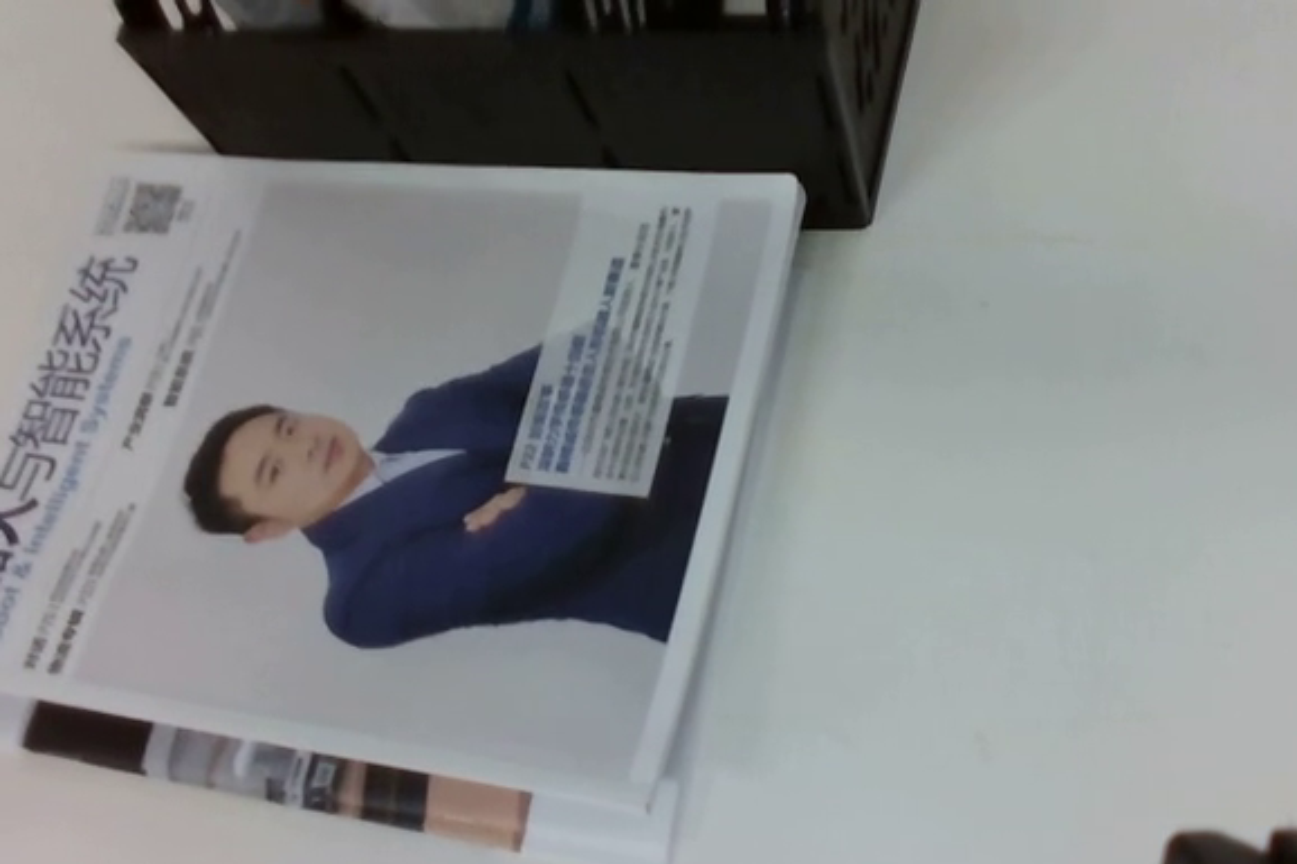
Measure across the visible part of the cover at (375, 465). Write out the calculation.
Real span ≈ 21.2 cm
Endpoints: (324, 753), (428, 167)
Apparent span = √((428 − 324)² + (753 − 167)²) = 595 px
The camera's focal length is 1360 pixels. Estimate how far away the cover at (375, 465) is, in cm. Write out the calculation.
Distance from the camera = focal length × real span / apparent span = 1360 × 21.2 / 595 = 48.5 cm
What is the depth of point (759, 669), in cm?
41.4
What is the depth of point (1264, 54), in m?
0.449
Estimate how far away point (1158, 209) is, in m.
0.437
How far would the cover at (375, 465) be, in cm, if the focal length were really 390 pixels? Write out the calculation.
Distance from the camera = focal length × real span / apparent span = 390 × 21.2 / 595 = 13.9 cm
